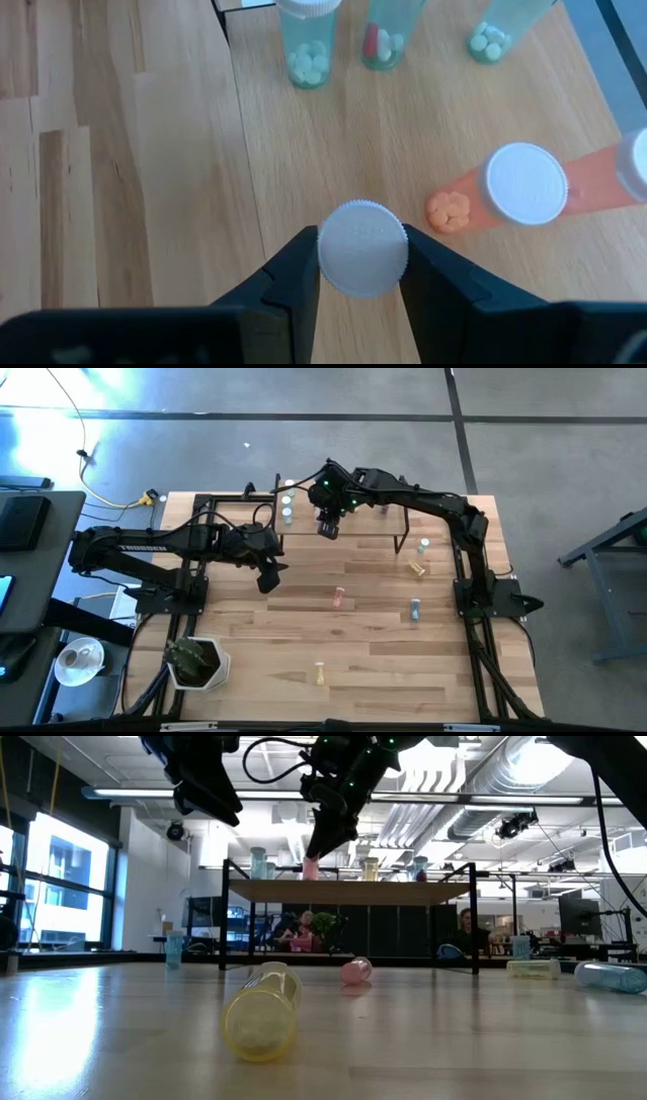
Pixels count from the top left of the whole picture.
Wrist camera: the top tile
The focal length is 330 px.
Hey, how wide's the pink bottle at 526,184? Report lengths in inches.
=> about 0.9 in
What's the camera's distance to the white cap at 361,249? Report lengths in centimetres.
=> about 9.3 cm
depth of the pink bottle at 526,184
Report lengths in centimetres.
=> about 10.0 cm
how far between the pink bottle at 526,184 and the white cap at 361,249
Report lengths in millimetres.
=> about 55 mm
